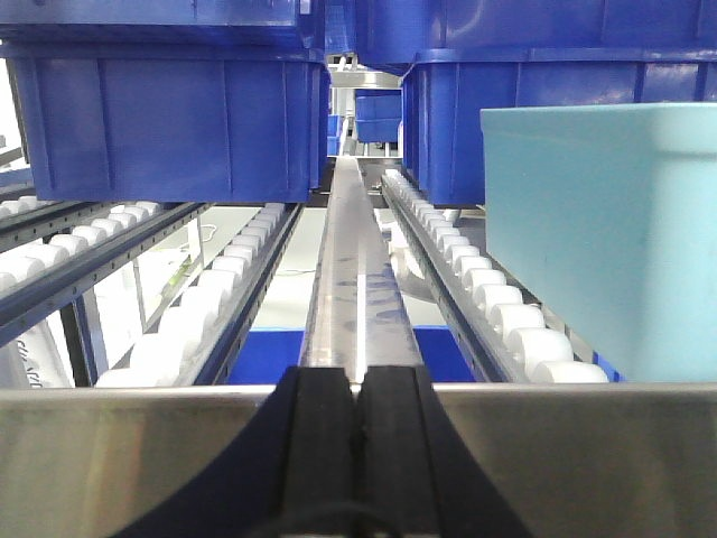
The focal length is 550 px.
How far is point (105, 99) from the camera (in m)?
0.605
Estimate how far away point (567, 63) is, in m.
0.584
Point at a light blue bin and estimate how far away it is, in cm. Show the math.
Pixel: (601, 193)
Edge pixels: (598, 107), (598, 351)
Size in pixels = 351 - 107 = 244 px
Physical size ≈ 11.2 cm
Depth = focal length · physical size / size in pixels = 550 · 11.2 / 244 = 25.2 cm
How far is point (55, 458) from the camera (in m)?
0.175
